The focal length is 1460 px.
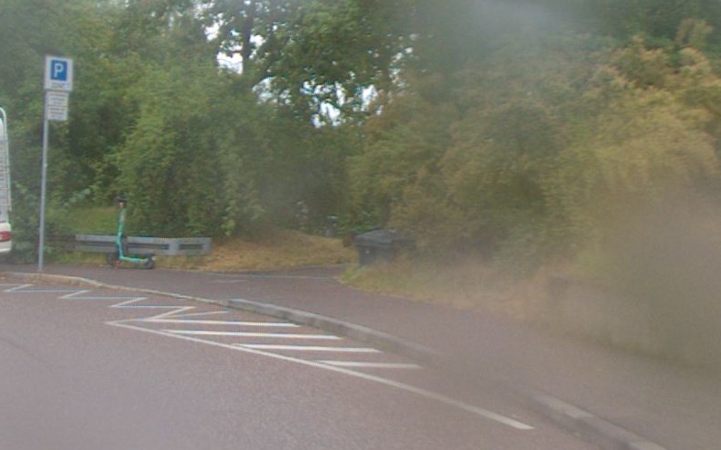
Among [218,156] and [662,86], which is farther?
[218,156]

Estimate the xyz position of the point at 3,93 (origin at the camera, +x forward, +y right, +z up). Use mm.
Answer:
(32219, -7866, 2750)

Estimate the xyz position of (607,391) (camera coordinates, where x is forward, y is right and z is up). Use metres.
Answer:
(10.71, 1.81, -1.16)

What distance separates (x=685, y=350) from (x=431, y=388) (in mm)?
2404

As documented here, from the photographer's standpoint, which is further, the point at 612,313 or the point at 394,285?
the point at 394,285

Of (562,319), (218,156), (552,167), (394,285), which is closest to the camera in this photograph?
(562,319)

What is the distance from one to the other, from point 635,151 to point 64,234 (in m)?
14.0

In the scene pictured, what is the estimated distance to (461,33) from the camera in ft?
83.5

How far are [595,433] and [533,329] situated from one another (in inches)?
265

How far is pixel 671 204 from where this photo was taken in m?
19.4

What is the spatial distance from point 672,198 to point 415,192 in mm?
3505

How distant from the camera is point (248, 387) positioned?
1237 cm

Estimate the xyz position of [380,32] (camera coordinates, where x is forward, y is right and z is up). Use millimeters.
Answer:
(24721, 349, 3111)

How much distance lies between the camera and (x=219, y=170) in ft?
92.0

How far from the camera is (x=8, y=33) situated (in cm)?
3151

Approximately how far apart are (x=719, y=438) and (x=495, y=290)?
10.1 metres

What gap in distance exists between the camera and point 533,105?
17.9 meters

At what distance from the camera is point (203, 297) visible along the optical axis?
841 inches

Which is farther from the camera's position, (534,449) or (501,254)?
(501,254)

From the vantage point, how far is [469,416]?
34.0 ft

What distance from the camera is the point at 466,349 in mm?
13709

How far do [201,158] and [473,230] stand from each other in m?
9.43

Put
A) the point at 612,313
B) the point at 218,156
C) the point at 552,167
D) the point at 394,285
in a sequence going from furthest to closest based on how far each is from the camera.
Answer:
1. the point at 218,156
2. the point at 394,285
3. the point at 552,167
4. the point at 612,313
